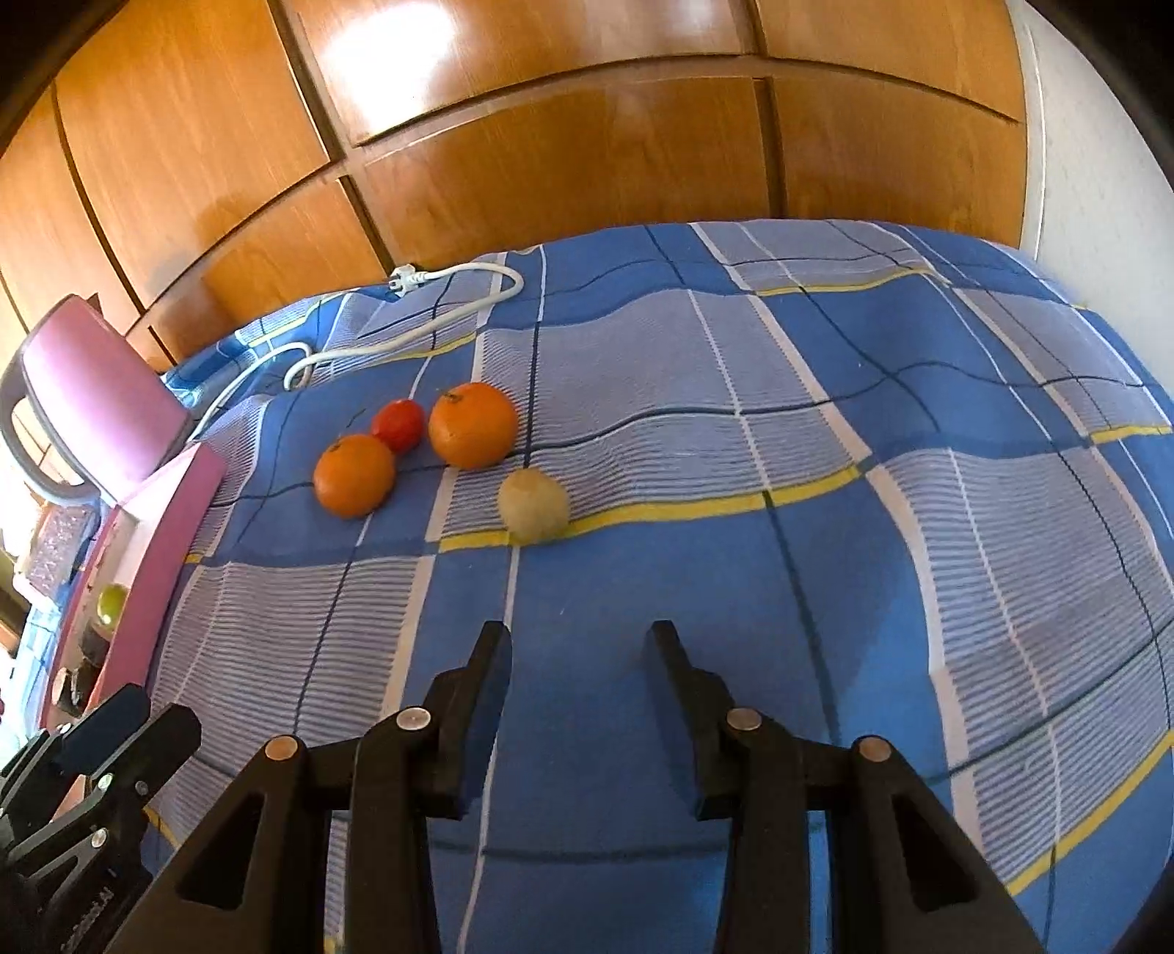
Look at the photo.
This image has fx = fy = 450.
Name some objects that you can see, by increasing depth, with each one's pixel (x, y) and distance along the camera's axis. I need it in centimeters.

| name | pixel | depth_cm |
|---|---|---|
| potato | [534, 508] | 15.1 |
| orange fruit | [472, 425] | 17.8 |
| orange fruit | [356, 472] | 18.2 |
| red tomato | [400, 425] | 20.8 |
| white power cord | [404, 279] | 37.3 |

